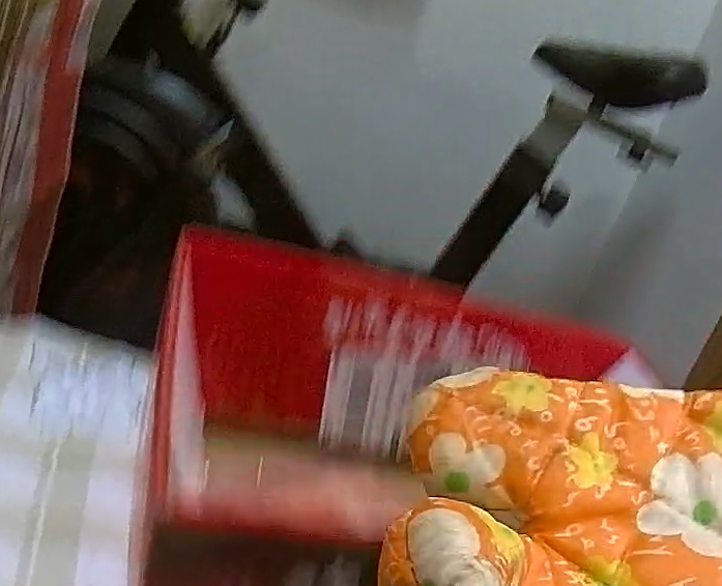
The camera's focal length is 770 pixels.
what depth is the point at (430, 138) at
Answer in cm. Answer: About 137.5cm.
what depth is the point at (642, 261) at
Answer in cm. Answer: About 124.2cm.
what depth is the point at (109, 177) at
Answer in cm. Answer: About 111.5cm.
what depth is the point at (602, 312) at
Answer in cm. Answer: About 134.1cm.
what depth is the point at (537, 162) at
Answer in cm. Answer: About 109.0cm.
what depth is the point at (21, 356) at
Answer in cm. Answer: About 49.5cm.
